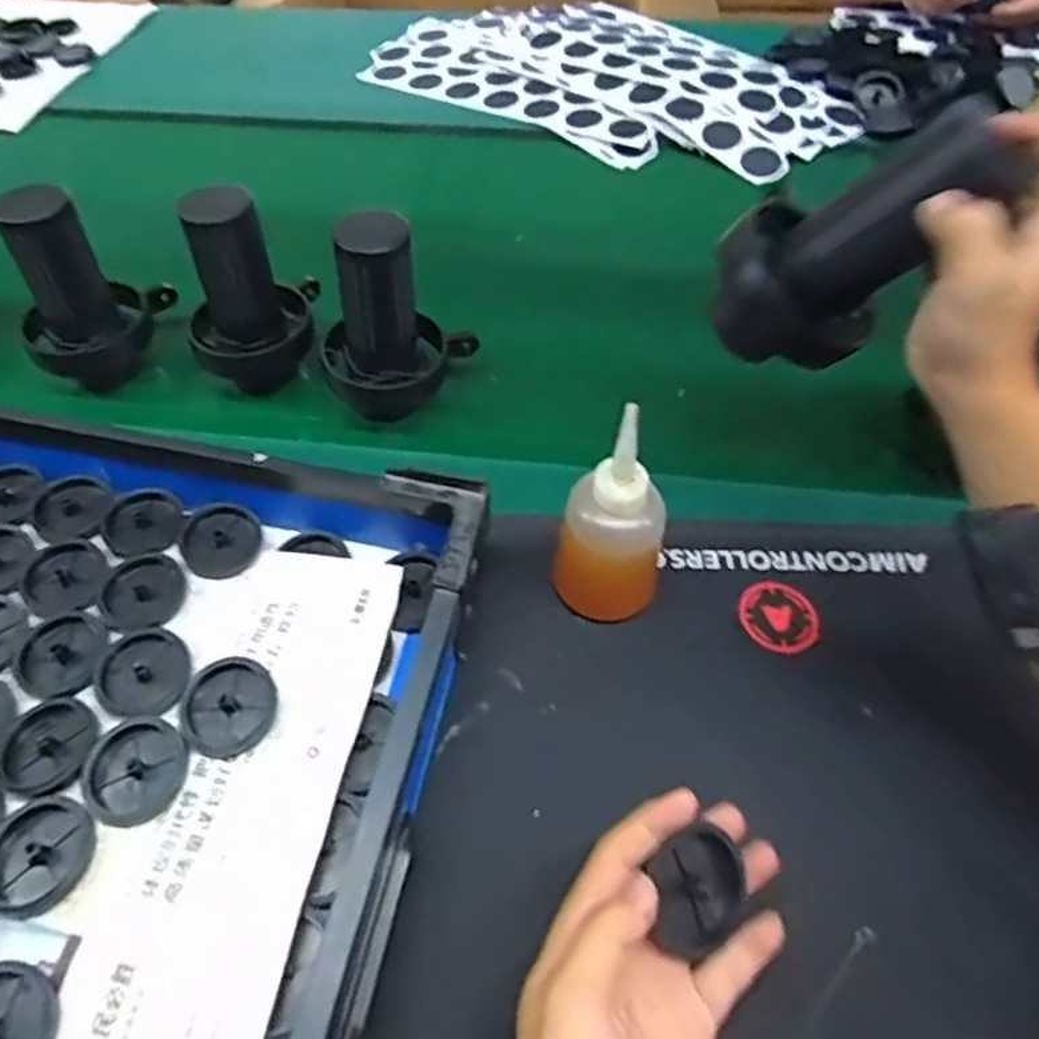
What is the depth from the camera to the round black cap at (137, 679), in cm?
44.3
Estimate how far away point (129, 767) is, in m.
0.40
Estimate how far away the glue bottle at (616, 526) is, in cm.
44.2
